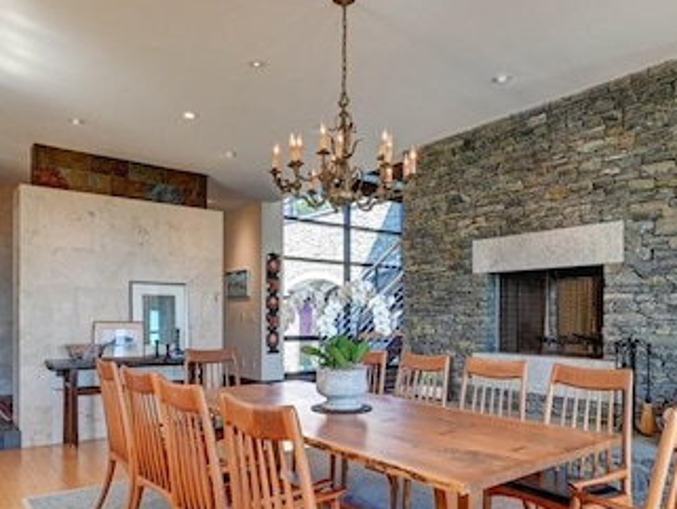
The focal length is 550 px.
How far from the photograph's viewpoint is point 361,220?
1005 cm

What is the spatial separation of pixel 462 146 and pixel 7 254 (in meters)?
6.48

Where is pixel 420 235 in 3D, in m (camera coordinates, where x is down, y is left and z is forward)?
(-0.17, -0.88, 6.00)

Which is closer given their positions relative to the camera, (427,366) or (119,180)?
(427,366)

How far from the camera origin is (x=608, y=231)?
171 inches

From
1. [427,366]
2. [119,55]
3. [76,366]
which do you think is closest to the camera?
[427,366]

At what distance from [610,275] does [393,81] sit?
2.26m

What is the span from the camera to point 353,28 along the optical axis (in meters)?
3.68

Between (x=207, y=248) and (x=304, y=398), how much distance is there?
389 centimetres

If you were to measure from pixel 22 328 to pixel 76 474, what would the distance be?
6.09 ft

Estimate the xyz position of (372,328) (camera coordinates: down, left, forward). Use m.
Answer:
(1.31, -0.58, 9.39)

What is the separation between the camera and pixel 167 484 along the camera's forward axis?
246 cm

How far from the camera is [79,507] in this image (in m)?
3.40

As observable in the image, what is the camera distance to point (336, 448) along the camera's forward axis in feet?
6.46

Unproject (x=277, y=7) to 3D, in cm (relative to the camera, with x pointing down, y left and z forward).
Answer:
(-141, 36, 343)

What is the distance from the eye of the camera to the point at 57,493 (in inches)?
146

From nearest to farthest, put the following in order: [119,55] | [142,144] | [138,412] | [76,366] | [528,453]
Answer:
[528,453]
[138,412]
[119,55]
[76,366]
[142,144]

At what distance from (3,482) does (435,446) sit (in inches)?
143

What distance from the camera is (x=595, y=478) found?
7.46 feet

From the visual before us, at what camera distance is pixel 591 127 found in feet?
15.0

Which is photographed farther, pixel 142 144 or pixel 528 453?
pixel 142 144

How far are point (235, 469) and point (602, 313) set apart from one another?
3743mm

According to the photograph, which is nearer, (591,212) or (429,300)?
(591,212)
